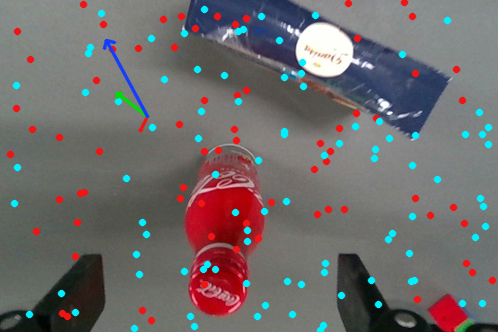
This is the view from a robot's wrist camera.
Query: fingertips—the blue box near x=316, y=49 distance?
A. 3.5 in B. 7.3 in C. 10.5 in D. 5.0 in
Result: D
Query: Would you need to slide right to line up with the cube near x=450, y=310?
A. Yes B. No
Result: A
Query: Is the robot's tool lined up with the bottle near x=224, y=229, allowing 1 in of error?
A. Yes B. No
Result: A
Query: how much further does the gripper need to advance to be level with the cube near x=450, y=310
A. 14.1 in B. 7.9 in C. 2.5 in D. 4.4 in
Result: B
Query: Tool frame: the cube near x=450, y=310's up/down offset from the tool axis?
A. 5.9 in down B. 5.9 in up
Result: A
